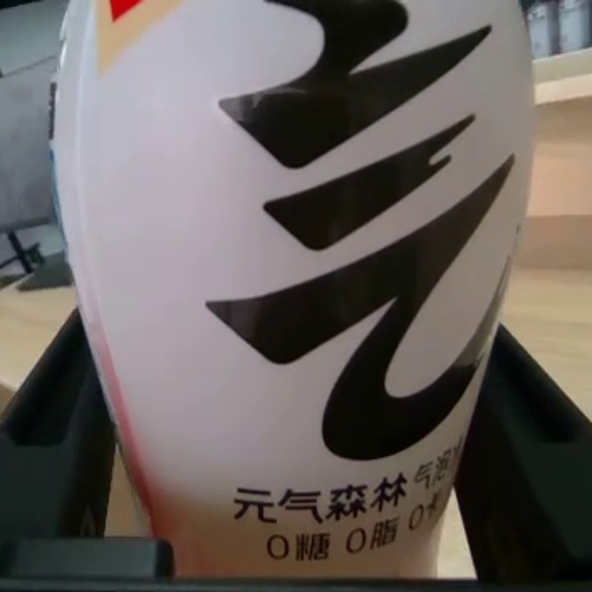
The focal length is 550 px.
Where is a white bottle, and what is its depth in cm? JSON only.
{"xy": [294, 133], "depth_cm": 5.4}
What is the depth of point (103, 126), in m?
0.059
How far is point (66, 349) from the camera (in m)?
0.097
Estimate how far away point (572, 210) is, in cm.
64.2
